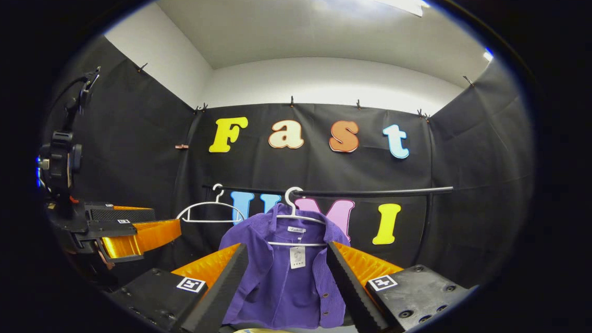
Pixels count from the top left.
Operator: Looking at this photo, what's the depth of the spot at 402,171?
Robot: 94.5 cm.
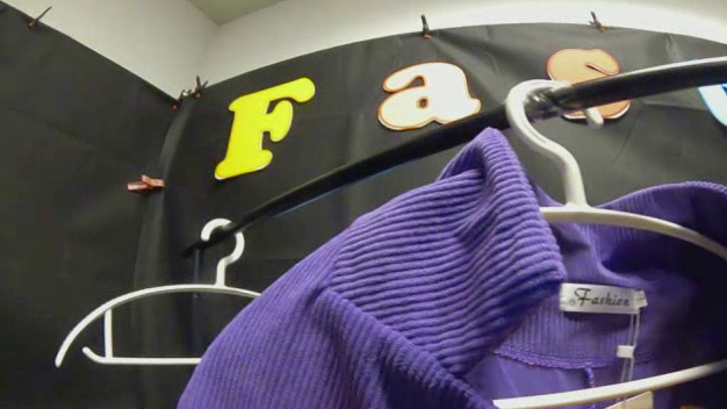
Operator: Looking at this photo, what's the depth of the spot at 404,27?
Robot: 106.1 cm.
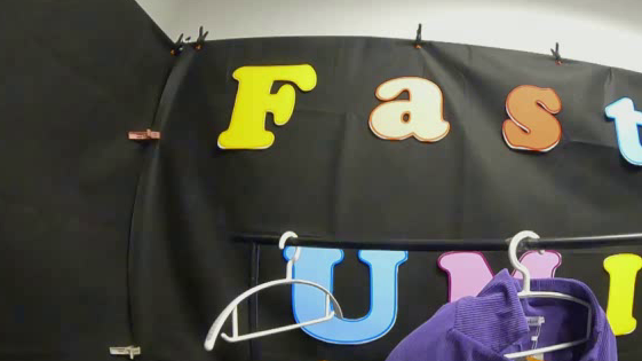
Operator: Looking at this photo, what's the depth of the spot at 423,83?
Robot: 108.0 cm.
